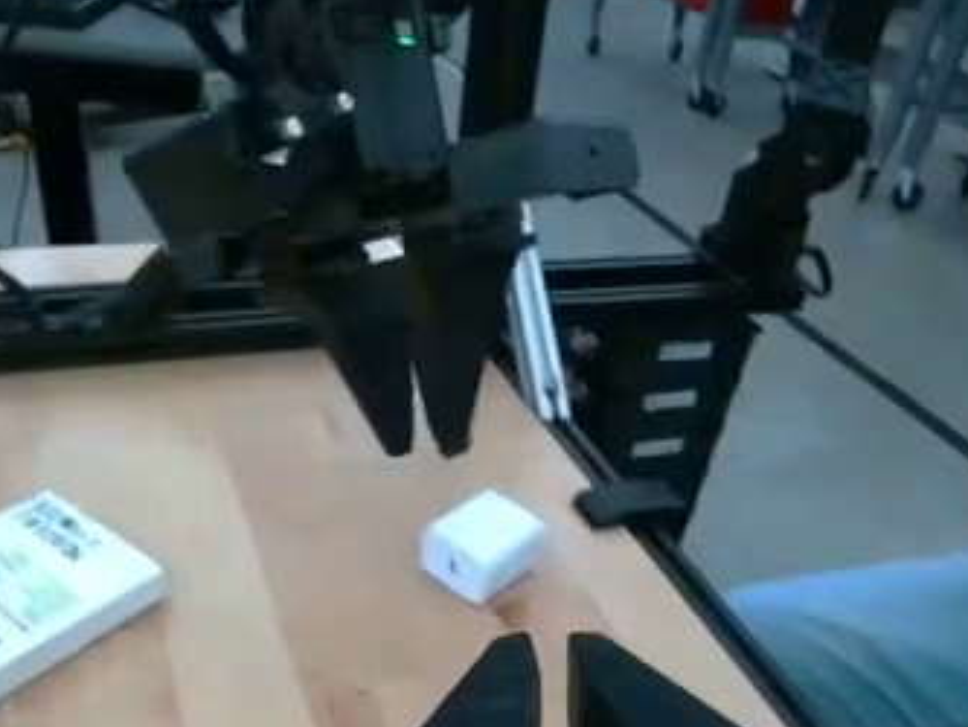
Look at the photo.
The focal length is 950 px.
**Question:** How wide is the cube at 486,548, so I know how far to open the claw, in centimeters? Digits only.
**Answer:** 5.1

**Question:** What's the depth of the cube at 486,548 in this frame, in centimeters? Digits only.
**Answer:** 41.1

